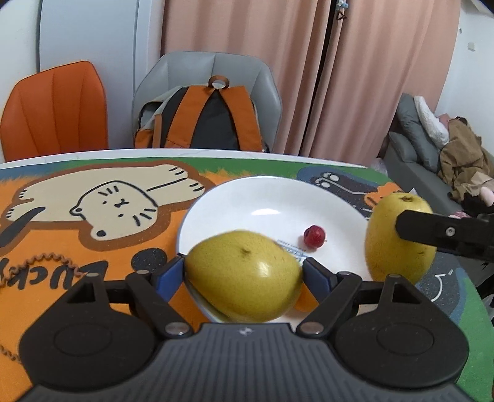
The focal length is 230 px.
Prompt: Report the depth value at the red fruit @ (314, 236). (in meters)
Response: 0.228 m

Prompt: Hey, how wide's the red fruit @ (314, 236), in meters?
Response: 0.023 m

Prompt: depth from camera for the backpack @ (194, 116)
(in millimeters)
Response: 576 mm

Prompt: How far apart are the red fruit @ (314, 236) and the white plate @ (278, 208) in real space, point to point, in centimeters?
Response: 5.8 cm

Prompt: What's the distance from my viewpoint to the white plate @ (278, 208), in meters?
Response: 0.267 m

